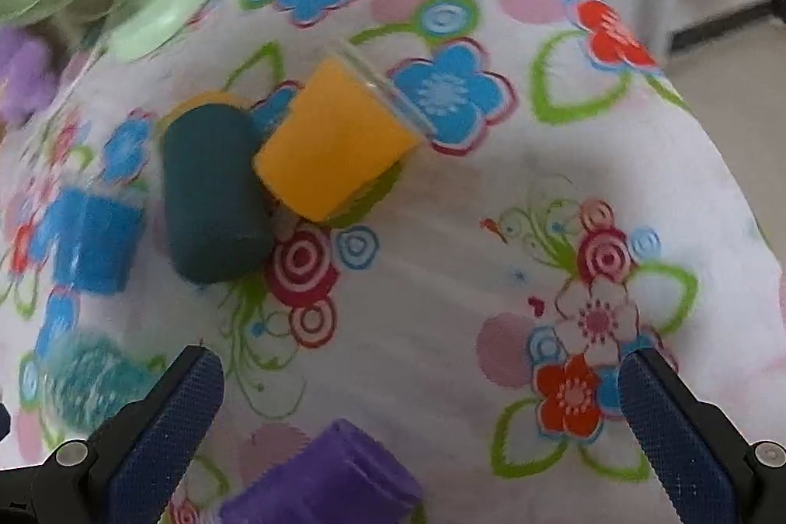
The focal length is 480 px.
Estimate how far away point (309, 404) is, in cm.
23.6
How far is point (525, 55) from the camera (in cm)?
27.8
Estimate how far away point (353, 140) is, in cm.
22.8
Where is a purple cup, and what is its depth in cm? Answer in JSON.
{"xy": [321, 512], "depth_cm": 16.3}
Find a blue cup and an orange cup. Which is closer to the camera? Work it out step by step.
Blue cup: pixel (97, 228), depth ~ 27.4 cm
Orange cup: pixel (347, 127), depth ~ 22.5 cm
Depths: 22.5 < 27.4
Closer to the camera: orange cup
